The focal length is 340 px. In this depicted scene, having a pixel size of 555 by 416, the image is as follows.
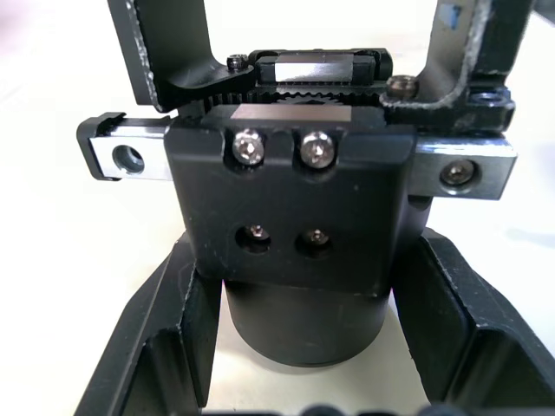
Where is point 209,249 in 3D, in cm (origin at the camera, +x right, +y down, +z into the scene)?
(-1.3, 0.8, 6.5)

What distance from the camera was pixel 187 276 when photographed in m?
0.067

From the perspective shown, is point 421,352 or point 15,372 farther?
point 15,372

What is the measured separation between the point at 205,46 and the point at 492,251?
0.111 meters

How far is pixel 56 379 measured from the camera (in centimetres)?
9.4

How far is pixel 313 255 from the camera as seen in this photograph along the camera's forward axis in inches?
2.48

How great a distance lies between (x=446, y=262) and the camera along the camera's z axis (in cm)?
6.6

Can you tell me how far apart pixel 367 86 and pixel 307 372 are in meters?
0.075

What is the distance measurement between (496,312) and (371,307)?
2.7cm

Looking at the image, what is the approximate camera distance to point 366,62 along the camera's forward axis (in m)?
0.070

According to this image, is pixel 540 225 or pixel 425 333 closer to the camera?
pixel 425 333

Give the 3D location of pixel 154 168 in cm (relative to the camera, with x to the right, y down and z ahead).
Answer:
(-2.3, -0.8, 6.5)

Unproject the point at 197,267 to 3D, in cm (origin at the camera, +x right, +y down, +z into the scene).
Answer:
(-1.6, 1.2, 6.9)

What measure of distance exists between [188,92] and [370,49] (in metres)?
0.040

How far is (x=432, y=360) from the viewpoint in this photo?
66 mm

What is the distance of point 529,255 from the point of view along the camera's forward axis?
113mm

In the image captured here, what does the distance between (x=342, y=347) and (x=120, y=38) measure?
84mm

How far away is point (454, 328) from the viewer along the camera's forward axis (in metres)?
0.059

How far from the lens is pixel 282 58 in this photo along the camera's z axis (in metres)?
0.076

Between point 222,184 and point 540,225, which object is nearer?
point 222,184

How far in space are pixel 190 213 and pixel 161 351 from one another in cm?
2.4
